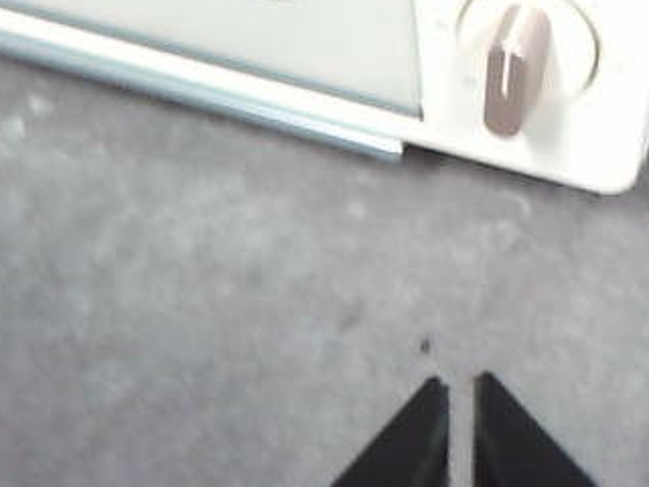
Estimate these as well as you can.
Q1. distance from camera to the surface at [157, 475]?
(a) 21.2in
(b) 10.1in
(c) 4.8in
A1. (b) 10.1in

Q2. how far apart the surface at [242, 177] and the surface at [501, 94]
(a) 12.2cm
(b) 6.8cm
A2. (a) 12.2cm

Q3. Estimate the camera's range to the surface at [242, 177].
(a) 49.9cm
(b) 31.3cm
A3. (b) 31.3cm

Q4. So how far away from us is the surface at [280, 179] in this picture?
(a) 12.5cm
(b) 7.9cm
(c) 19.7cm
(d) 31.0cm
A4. (d) 31.0cm

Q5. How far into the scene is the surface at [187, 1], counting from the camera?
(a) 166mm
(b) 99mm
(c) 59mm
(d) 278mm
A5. (d) 278mm

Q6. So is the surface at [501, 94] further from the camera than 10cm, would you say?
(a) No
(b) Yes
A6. (b) Yes

